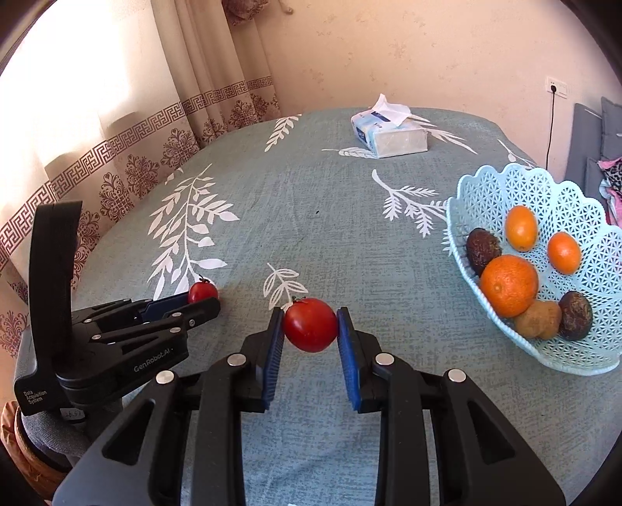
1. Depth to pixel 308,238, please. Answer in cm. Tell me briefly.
The distance between the lens and pixel 308,238 is 24.3 cm.
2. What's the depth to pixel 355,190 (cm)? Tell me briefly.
Pixel 355,190 has a depth from the camera of 28.3 cm.
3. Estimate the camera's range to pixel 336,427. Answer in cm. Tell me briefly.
From where the picture was taken, pixel 336,427 is about 11.3 cm away.
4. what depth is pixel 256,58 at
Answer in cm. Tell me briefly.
The camera sees pixel 256,58 at a depth of 82.5 cm.
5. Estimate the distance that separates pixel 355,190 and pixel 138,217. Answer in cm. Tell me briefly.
The vector from pixel 355,190 to pixel 138,217 has a length of 38.9 cm.
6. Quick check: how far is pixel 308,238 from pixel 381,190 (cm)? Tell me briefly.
The direct distance between pixel 308,238 and pixel 381,190 works out to 11.1 cm.
